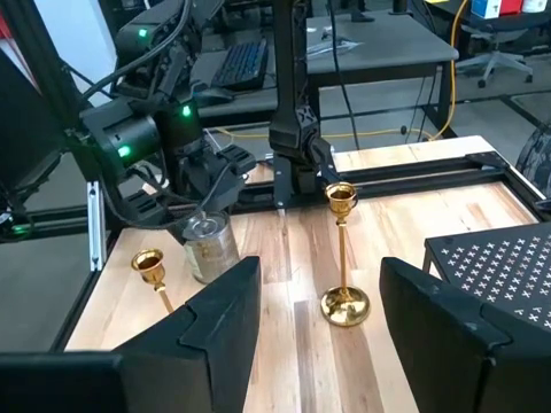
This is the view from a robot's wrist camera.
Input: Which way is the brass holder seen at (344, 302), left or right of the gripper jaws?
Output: Right, no doubt.
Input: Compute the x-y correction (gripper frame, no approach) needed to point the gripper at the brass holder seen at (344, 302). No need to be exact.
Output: The gripper should go 0.06 meters right and 0.24 meters down.
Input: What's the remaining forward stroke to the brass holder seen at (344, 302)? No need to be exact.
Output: Approximately 0.33 meters.
